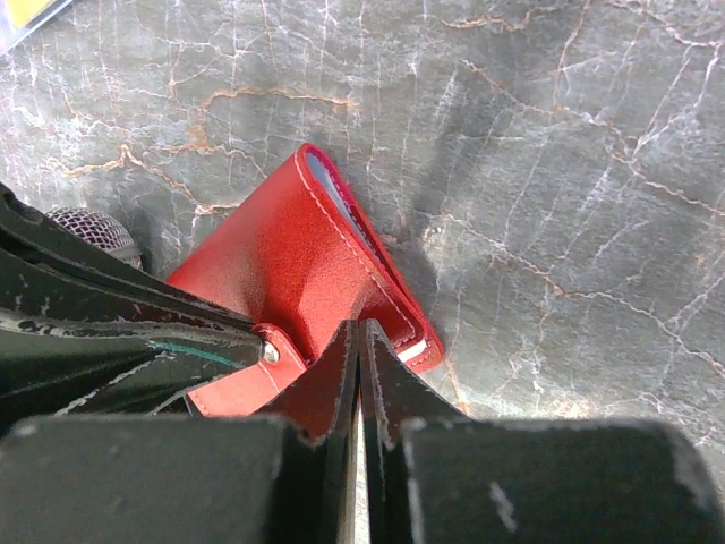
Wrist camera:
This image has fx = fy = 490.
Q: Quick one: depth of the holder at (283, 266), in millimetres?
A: Approx. 159 mm.
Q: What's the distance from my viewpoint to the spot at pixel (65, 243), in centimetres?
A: Approx. 11.6 cm.
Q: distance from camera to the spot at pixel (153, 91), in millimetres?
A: Approx. 193 mm.
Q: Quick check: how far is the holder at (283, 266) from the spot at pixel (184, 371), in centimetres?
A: Approx. 4.4 cm.
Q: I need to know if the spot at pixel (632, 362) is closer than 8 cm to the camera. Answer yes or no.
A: No.
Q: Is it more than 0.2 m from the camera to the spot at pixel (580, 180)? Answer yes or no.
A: No.
